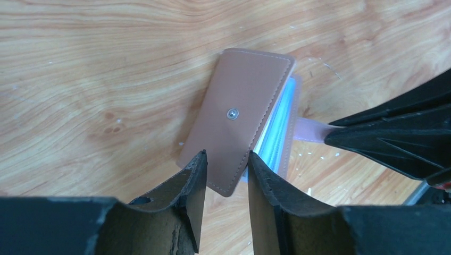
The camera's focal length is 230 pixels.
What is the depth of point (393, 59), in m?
0.34
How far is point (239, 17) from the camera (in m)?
0.22
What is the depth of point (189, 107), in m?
0.20
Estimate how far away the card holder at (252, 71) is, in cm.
16.1
